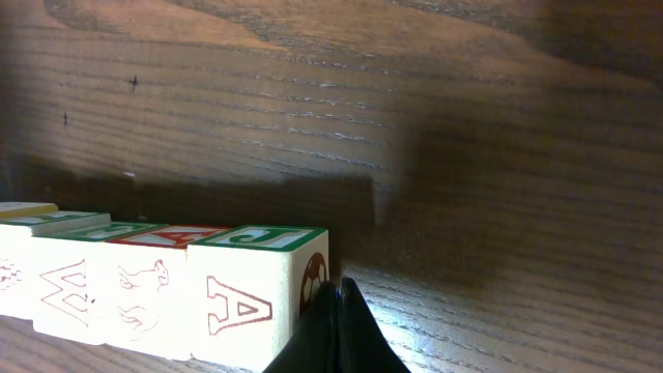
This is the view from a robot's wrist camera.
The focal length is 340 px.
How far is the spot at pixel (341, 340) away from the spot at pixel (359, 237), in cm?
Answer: 4.6 cm
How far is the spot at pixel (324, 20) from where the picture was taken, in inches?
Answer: 4.1 in
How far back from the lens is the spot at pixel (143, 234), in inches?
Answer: 4.1 in
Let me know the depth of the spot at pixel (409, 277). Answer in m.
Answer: 0.106 m
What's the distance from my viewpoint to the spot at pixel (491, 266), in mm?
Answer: 99 mm
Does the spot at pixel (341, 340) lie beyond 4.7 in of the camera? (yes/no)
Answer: no
